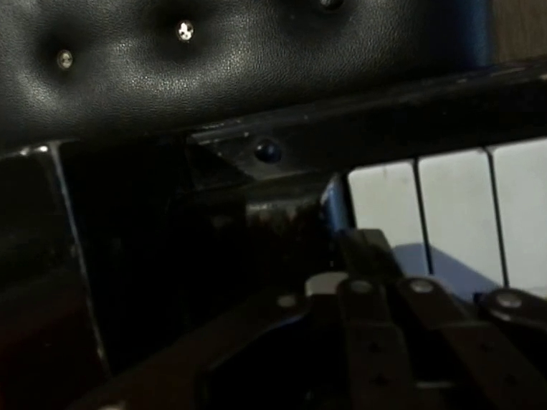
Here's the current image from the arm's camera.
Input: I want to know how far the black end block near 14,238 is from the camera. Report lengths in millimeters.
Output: 151
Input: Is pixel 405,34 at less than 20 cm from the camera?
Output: No.
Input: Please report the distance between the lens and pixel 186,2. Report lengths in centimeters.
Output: 47.4
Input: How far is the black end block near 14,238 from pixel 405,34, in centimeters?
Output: 36.2
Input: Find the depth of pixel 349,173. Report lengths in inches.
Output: 7.2
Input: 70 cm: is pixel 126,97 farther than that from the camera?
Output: No.
